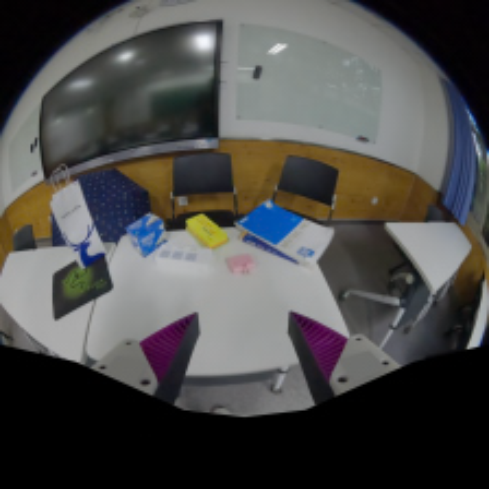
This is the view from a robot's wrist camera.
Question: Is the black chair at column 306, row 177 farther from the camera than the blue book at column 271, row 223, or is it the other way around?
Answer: That would be the black chair.

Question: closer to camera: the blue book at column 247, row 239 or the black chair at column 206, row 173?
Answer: The blue book is closest.

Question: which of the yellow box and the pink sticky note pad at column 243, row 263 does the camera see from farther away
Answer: The yellow box is more distant.

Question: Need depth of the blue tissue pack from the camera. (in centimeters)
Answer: That's 54.8 cm.

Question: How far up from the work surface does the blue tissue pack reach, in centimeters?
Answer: It stands 8.8 cm high.

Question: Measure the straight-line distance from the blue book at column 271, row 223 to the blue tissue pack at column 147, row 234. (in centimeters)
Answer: About 43.8 cm apart.

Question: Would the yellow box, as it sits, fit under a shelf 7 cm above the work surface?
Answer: Yes.

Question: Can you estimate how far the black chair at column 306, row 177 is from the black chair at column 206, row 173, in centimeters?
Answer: About 74.2 cm, straight-line.

